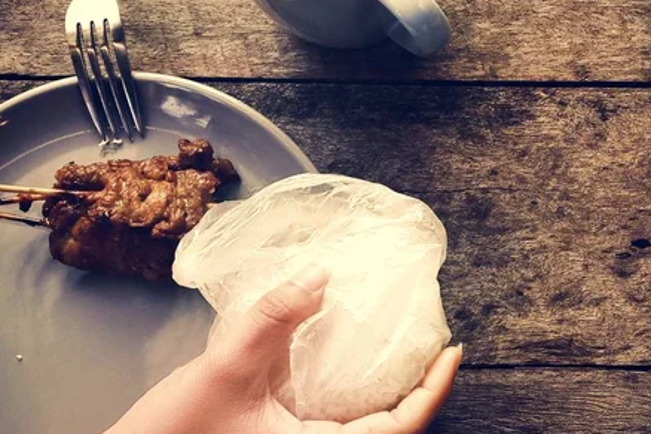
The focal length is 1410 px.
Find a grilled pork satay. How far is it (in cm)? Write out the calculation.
Position in the image: (133, 210)
Edges: (49, 244), (234, 168)
Size in the image = √((234 - 49)² + (244 - 168)²) = 200 px
Physical size ≈ 9.4 cm
Depth = focal length · physical size / size in the image = 1410 · 9.4 / 200 = 66.3 cm
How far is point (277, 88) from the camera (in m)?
0.707
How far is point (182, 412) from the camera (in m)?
0.596
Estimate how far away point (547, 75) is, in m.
0.702
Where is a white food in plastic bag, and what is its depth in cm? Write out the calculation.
Position in the image: (357, 296)
Edges: (220, 204), (431, 358)
Size in the image = √((431 - 220)² + (358 - 204)²) = 261 px
Physical size ≈ 11.8 cm
Depth = focal length · physical size / size in the image = 1410 · 11.8 / 261 = 63.7 cm
